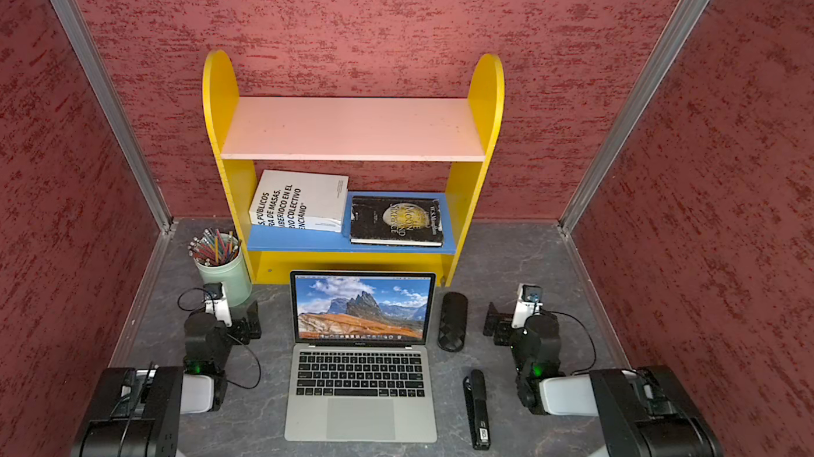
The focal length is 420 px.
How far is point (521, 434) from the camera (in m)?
0.867
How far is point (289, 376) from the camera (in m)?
0.921
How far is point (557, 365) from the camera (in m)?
0.741
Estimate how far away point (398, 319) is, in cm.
92.7
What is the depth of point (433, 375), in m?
0.934
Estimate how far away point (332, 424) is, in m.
0.858
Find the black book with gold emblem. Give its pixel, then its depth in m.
(395, 222), 1.009 m
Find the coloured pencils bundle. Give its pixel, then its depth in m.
(214, 247), 0.967 m
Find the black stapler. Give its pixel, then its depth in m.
(481, 435), 0.821 m
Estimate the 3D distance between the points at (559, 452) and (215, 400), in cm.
66.9
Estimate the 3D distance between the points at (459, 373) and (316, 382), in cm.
31.8
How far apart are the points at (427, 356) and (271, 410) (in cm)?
36.2
